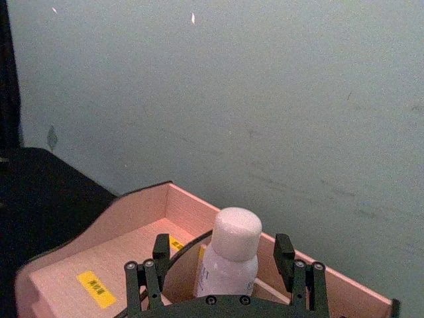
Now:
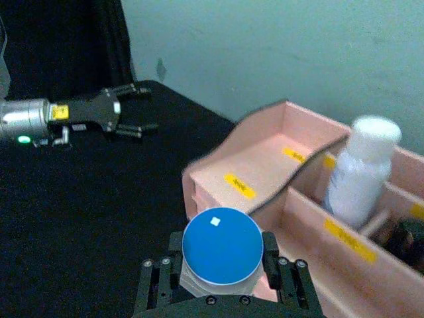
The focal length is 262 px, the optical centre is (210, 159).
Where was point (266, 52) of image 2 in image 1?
[157, 130]
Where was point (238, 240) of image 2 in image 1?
out of view
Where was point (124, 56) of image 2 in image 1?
[10, 118]
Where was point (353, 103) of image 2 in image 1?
[236, 187]
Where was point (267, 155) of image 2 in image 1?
[144, 244]
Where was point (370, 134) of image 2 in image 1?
[230, 229]
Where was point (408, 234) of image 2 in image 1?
out of view
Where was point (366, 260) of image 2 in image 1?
out of view
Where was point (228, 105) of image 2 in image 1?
[120, 180]
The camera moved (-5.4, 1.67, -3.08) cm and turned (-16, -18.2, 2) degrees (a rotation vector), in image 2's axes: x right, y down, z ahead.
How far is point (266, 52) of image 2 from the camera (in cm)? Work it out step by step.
Same point in image 1: (157, 130)
Lens distortion: small
With the camera's turn undone = (157, 130) rotated by (16, 18.2, -2) degrees = (238, 52)
Disparity in x = 238 − 266 = -28 px
Pixels from centre = 238 − 210 = 28 px
Depth = (focal length × move right − pixels from centre × move ahead) / disparity = (262 × (-5.4) − 28 × (-3.08)) / (-28) = (-1414.8 − (-86.24)) / (-28) = -1328.56 / (-28) = 47.4 cm
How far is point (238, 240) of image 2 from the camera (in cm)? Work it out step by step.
Same point in image 1: out of view, so can't triangulate
Estimated depth ≈ 15.0 cm
